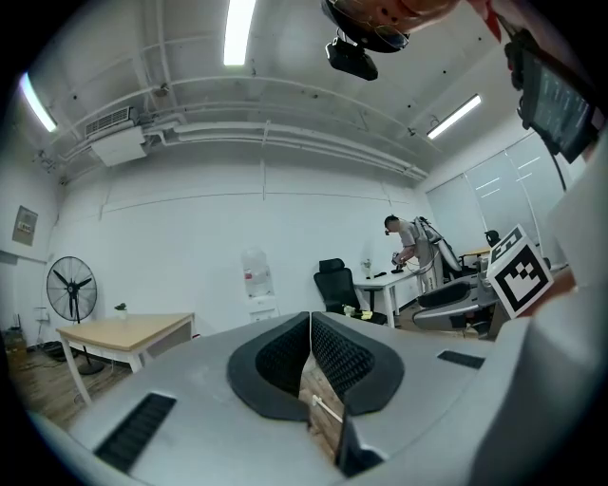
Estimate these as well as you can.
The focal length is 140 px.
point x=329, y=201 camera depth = 2125 millimetres
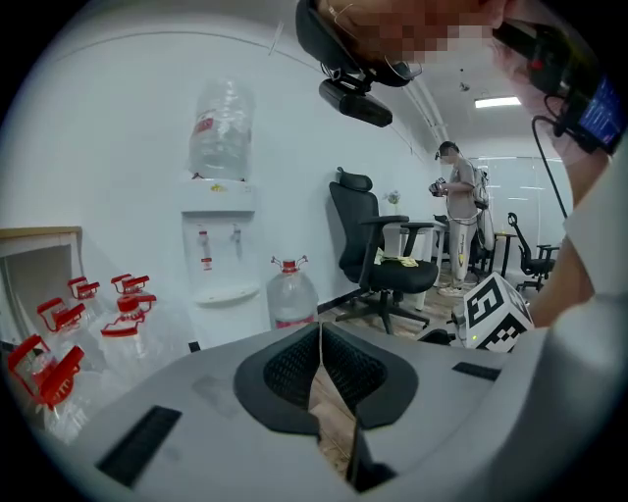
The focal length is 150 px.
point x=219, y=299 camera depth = 423 millimetres
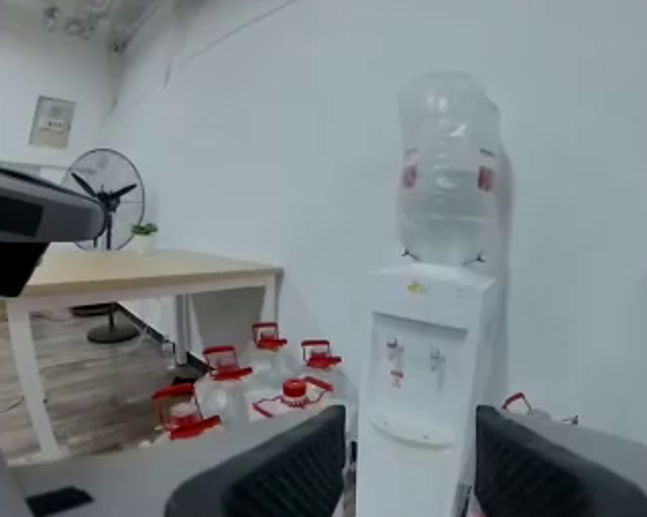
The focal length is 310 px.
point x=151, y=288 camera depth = 962 millimetres
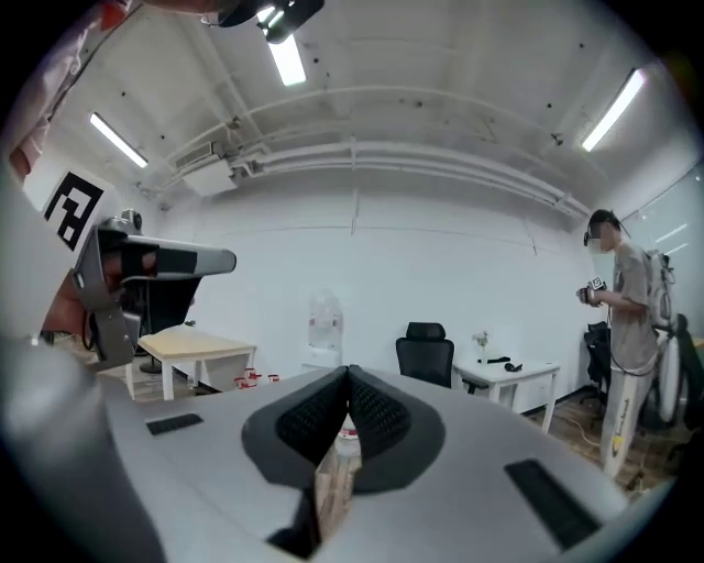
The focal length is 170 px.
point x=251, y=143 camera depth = 1563 millimetres
